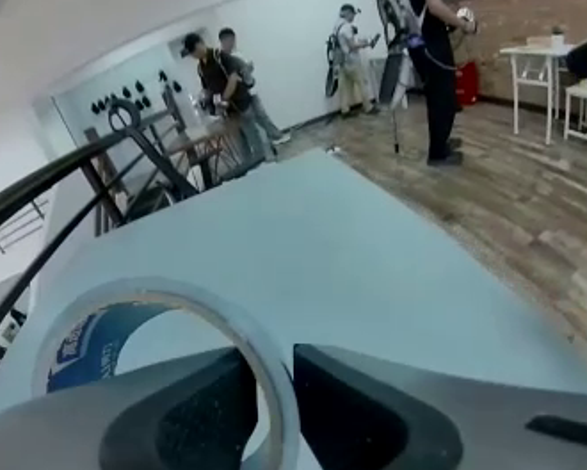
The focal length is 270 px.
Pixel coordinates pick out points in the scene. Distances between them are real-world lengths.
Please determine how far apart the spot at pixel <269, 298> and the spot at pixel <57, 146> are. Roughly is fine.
Around 592 cm.
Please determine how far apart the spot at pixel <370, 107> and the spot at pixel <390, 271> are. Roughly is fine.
Around 430 cm.
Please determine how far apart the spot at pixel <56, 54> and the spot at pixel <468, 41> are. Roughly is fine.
Around 580 cm.
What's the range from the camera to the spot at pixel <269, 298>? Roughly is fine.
I'd estimate 35 cm.
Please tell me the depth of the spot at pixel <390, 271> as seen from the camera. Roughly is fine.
The camera is 32 cm from the spot at pixel <390, 271>.
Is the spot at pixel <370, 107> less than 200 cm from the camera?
No
